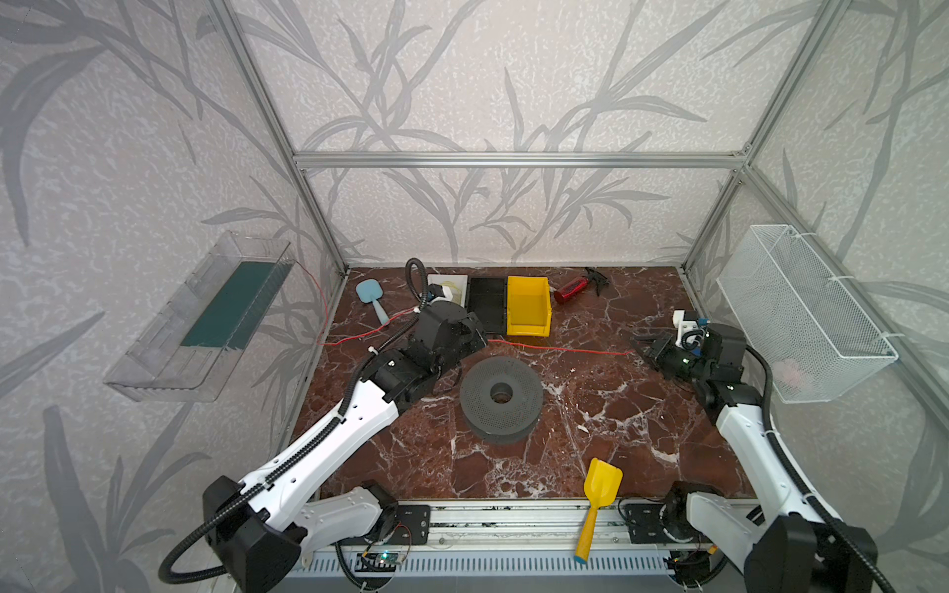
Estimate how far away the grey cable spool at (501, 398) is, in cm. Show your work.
Opposite edges: (470, 367), (532, 429)
Real size: about 20.9 cm
Size in the image = sqrt((532 - 470)^2 + (429 - 367)^2) = 88 px
Focal length: about 360 px
Distance = focal length * real size / size in the image = 360 * 20.9 / 88 = 85.5 cm
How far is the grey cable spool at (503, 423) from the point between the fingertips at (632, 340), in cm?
34.7
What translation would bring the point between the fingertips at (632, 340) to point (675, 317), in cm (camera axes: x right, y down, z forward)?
7.5, -5.3, -4.7
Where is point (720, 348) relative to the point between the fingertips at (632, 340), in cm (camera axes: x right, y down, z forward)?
8.0, -0.8, -19.5
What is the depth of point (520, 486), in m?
0.81
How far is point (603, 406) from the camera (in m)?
0.92
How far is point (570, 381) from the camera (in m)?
0.96
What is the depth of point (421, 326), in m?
0.54
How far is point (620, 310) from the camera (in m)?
1.12
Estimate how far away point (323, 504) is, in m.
0.54
